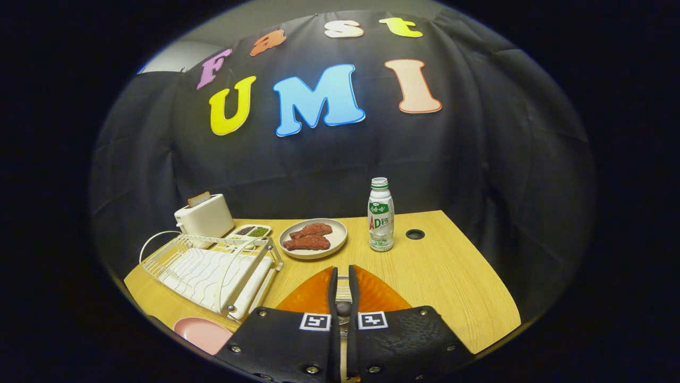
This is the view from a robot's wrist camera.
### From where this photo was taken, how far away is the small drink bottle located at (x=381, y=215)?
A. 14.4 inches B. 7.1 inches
A

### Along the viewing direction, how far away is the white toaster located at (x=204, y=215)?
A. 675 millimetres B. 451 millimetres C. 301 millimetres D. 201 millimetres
B

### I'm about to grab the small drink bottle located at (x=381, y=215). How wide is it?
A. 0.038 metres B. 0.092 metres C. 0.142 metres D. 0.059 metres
D

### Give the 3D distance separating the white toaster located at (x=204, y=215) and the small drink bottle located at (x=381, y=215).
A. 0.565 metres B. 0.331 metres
A

